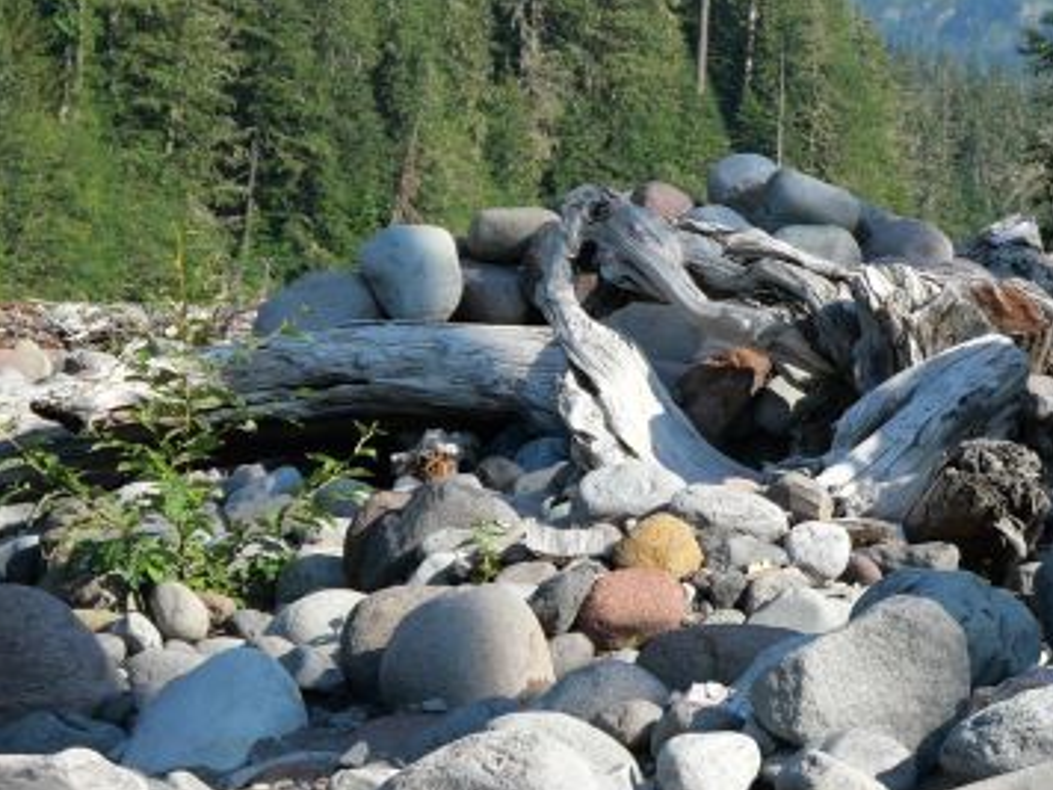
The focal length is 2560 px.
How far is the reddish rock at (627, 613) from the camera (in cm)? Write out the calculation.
Opposite edges: (578, 609), (691, 608)
Real size ~ 32.0 cm
Apparent size = sqrt((691 - 578)**2 + (609 - 608)**2) = 113 px
Depth = focal length * real size / apparent size = 2560 * 32.0 / 113 = 725.0 cm
